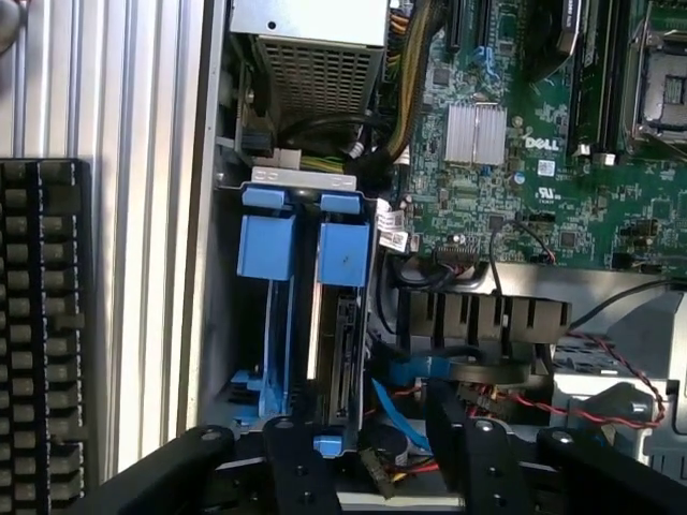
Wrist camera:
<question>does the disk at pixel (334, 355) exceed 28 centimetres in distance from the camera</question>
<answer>No.</answer>
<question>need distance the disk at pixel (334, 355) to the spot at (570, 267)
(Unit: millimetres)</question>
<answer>233 millimetres.</answer>
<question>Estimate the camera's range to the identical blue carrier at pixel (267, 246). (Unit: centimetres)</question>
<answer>18.1 centimetres.</answer>
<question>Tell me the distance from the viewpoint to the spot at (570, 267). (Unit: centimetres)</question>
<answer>33.0 centimetres.</answer>
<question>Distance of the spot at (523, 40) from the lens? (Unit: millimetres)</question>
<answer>317 millimetres.</answer>
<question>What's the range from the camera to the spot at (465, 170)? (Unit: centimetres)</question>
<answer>32.1 centimetres.</answer>
